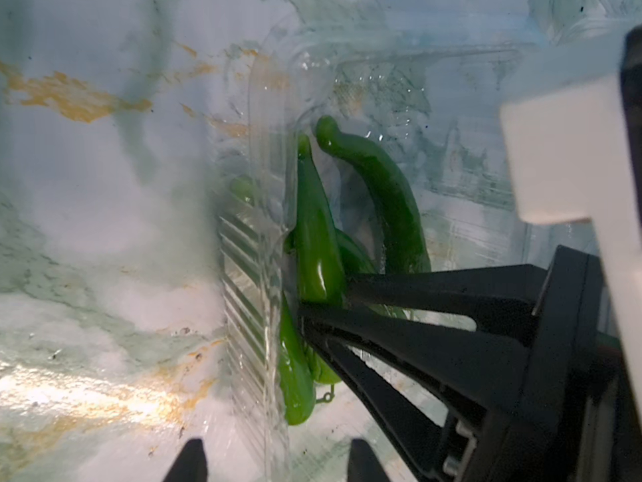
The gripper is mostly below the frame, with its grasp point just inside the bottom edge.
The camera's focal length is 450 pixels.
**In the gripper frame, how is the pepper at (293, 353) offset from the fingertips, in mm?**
Right: 10 millimeters, then down: 38 millimeters, then forward: 71 millimeters

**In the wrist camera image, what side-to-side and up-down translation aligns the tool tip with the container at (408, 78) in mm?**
Right: 66 millimeters, then up: 45 millimeters

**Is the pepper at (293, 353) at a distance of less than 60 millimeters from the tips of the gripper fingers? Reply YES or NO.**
NO

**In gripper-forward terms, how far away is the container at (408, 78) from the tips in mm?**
150 millimeters

